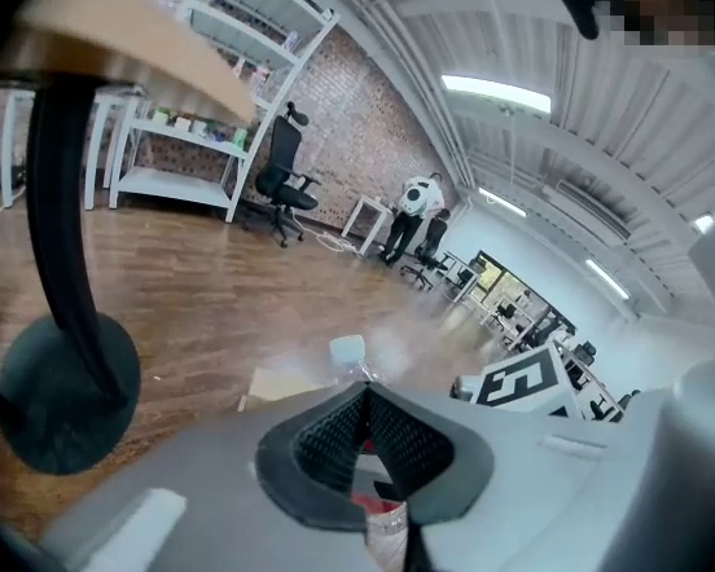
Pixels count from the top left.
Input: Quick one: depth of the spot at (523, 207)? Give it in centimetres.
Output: 404.9 cm.
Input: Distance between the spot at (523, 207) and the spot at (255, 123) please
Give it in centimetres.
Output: 604.8 cm.
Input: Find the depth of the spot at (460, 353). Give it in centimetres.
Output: 180.9 cm.
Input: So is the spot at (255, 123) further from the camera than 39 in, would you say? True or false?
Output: True.
